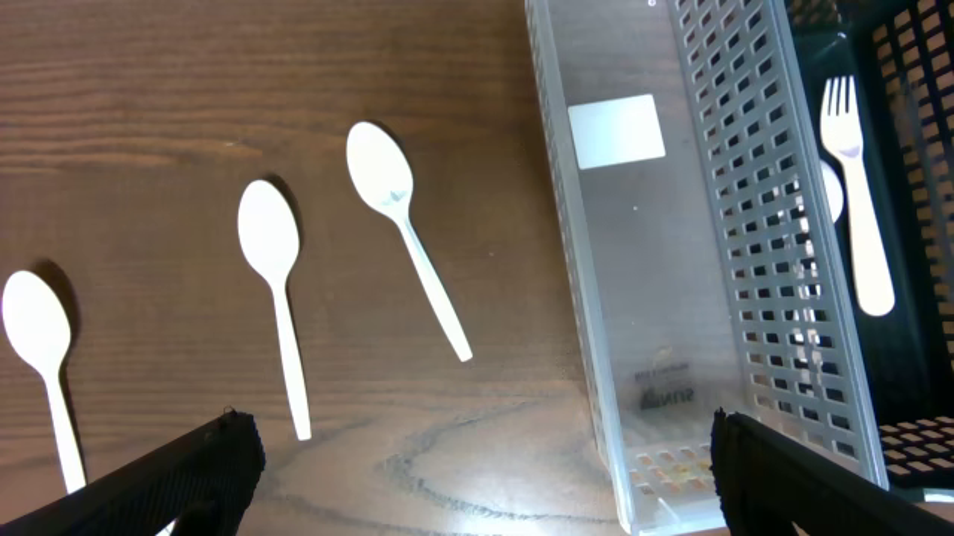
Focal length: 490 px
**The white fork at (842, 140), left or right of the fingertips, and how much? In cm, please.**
24 centimetres to the right.

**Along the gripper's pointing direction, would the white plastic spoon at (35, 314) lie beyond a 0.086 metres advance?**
Yes.

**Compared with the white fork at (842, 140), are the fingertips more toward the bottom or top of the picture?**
Bottom.

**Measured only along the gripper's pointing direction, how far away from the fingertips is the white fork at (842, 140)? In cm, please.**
Around 26 centimetres.

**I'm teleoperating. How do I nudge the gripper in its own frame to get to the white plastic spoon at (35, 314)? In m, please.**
0.29 metres to the left / 0.09 metres down / 0.19 metres forward.

